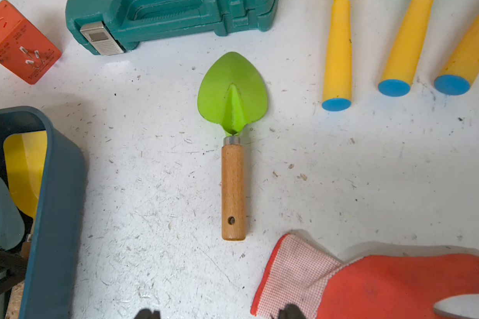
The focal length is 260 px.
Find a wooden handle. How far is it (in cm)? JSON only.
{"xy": [233, 154], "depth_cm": 23.3}
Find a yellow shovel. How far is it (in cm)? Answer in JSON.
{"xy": [466, 65], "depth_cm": 21.6}
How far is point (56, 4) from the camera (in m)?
0.394
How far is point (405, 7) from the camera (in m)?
0.267
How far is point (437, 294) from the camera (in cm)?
18.4
